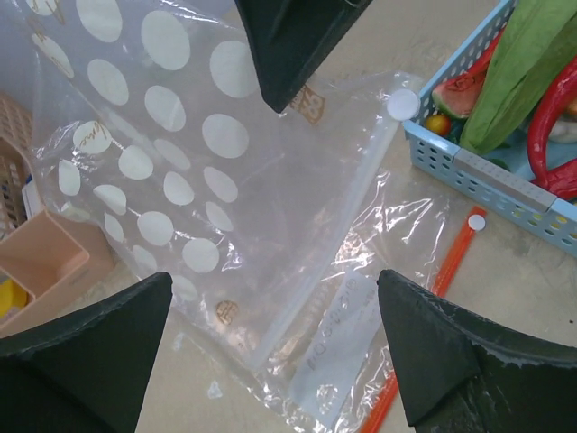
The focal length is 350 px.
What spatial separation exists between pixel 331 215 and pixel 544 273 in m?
0.226

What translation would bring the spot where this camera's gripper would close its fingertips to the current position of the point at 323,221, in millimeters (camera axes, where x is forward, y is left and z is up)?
(80, -28, 24)

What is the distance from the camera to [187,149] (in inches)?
9.45

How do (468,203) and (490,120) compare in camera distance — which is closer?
(490,120)

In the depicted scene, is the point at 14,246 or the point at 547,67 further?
the point at 14,246

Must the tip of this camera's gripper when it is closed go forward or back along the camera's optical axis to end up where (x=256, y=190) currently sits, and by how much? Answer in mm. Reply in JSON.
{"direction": "forward", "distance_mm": 92}

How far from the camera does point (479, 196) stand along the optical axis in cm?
33.6

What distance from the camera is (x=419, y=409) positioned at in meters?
0.104

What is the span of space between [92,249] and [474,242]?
1.434 feet

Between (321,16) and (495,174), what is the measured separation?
20.8 centimetres

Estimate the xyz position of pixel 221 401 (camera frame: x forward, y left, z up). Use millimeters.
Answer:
(347, 72, -181)

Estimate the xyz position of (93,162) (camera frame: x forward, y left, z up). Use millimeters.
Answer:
(279, 161, 46)

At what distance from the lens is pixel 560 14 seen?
29.8 centimetres

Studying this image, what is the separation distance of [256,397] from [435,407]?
0.285 metres

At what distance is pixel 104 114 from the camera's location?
0.255 meters

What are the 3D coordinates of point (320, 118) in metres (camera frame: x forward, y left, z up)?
(0.191, -0.015, 0.055)

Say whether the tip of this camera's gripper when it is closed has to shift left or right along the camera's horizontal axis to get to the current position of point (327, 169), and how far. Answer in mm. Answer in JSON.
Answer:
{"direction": "right", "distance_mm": 29}

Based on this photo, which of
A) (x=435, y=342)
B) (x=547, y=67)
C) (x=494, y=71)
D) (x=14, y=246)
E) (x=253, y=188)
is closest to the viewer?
(x=435, y=342)

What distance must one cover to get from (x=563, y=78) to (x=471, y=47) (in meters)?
0.085

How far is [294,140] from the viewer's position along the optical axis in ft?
0.678

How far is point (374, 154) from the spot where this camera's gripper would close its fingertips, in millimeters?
85

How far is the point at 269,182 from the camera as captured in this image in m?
0.232

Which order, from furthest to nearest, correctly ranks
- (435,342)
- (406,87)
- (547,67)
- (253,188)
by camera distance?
1. (547,67)
2. (253,188)
3. (406,87)
4. (435,342)

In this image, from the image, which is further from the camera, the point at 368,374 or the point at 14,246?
the point at 14,246

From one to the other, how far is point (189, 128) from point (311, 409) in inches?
10.33

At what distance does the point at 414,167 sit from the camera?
390 millimetres

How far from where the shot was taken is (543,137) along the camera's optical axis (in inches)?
12.18
